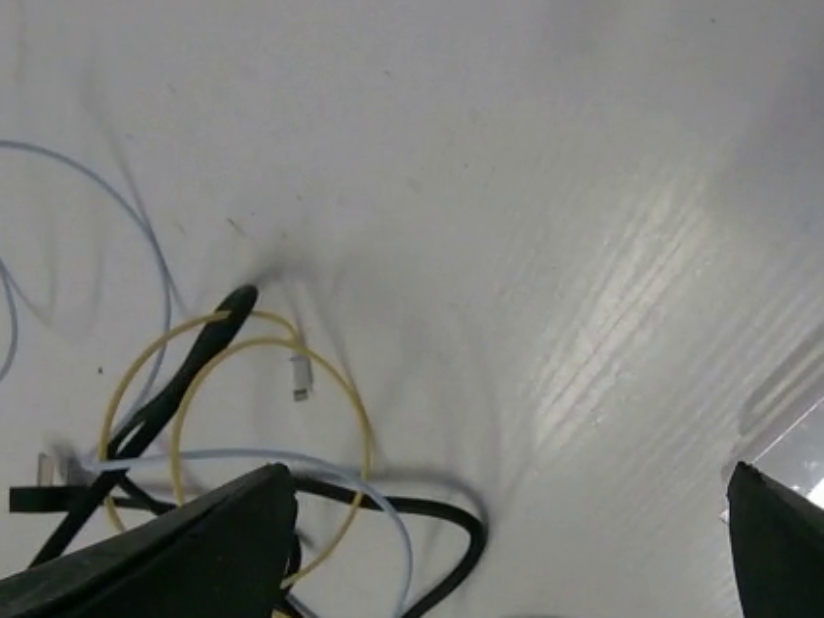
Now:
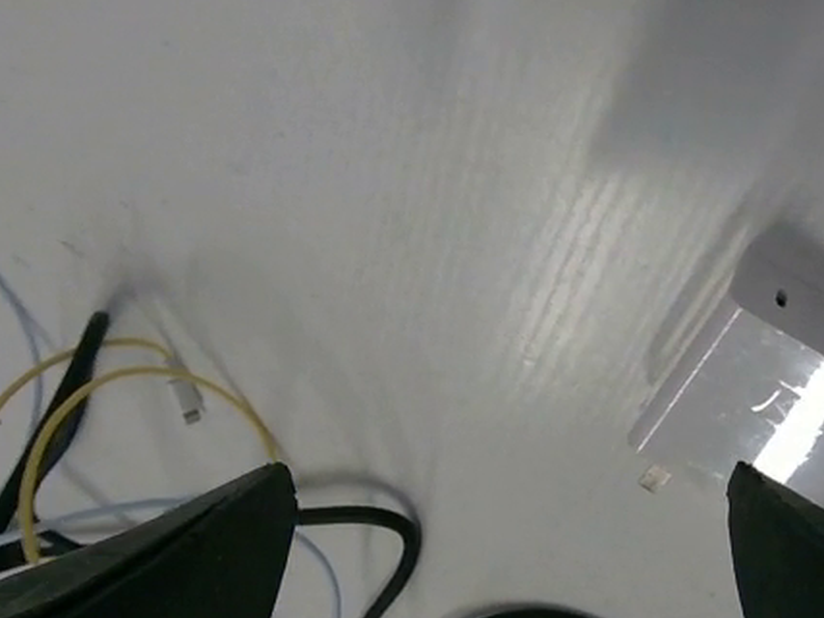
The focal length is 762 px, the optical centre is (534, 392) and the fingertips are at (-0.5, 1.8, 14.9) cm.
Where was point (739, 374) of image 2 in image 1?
out of view
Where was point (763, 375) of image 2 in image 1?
out of view
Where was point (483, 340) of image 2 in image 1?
[592, 367]
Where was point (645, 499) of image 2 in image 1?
[714, 537]
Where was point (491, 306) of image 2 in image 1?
[606, 338]
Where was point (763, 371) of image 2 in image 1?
out of view
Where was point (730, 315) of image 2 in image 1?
out of view
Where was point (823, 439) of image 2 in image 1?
out of view
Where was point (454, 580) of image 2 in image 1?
[505, 589]
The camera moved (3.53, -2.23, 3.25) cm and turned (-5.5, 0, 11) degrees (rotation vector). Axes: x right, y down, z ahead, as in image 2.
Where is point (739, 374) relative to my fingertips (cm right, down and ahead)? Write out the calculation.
Match in image 1: out of view, so can't triangulate
Depth ≈ 18.6 cm
Right of the camera = (x − centre x) × depth / focal length = (739 − 534) × 18.6 / 762 = 5.0 cm
Down from the camera = (y − centre y) × depth / focal length = (374 − 392) × 18.6 / 762 = -0.4 cm
From the fingertips = (right, down, depth) − fingertips = (5.0, -0.4, 18.6) − (-0.5, 1.8, 14.9) = (5.5, -2.2, 3.7) cm
Between the fingers? no
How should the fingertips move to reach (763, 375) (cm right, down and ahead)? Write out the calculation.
Match in image 1: out of view, so can't triangulate
Depth ≈ 18.3 cm
Right of the camera = (x − centre x) × depth / focal length = (763 − 534) × 18.3 / 762 = 5.5 cm
Down from the camera = (y − centre y) × depth / focal length = (375 − 392) × 18.3 / 762 = -0.4 cm
From the fingertips = (right, down, depth) − fingertips = (5.5, -0.4, 18.3) − (-0.5, 1.8, 14.9) = (6.0, -2.2, 3.4) cm
Between the fingers? no
